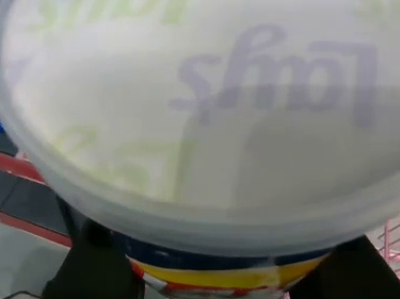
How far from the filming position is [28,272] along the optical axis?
1060 millimetres

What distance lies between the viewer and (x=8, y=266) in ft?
3.497

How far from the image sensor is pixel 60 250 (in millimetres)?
1090

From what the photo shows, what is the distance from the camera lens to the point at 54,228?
3.414ft

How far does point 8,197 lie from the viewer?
1078 mm

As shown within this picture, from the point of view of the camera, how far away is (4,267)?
1.064 meters

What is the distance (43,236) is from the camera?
1.060m
